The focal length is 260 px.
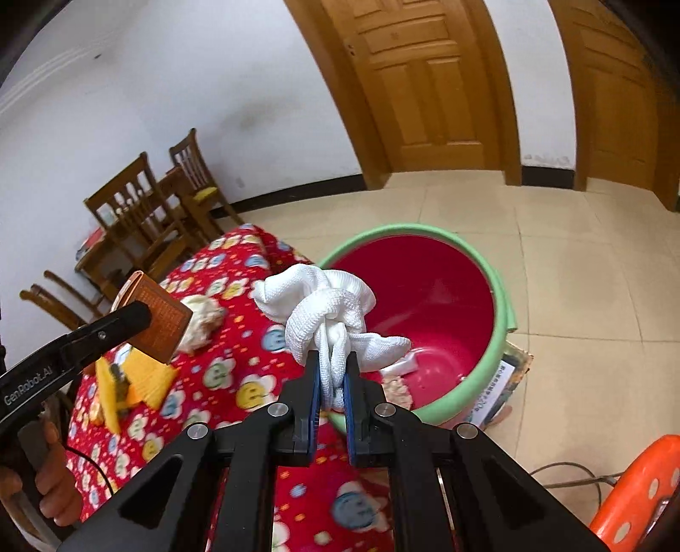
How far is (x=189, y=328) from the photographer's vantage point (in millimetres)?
244

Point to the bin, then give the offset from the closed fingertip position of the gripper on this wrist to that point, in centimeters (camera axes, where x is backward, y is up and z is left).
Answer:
(502, 297), offset (-7.4, 3.1, -15.1)

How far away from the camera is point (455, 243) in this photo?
0.266 m

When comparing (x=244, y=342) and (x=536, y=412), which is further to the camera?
(x=536, y=412)

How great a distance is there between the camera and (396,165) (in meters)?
1.621

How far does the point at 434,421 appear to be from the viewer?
6.50 inches

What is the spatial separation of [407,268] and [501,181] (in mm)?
1368

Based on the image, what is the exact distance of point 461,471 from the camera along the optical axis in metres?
0.051

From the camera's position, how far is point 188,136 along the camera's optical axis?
4.539ft

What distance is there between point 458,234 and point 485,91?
35.88 inches

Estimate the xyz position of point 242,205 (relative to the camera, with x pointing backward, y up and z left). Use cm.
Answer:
(-223.4, 79.0, 84.0)

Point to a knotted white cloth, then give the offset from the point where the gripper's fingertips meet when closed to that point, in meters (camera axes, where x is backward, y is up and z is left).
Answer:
(327, 306), offset (0.015, 0.030, 0.004)

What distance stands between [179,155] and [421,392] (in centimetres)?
217.7

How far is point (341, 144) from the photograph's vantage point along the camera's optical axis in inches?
57.58

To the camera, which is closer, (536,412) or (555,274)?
(536,412)

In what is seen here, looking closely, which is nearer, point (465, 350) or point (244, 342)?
point (244, 342)

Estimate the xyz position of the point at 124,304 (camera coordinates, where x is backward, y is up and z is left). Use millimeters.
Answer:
(-125, -8, 130)

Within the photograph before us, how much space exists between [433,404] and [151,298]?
0.677 ft

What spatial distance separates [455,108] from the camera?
3.743ft
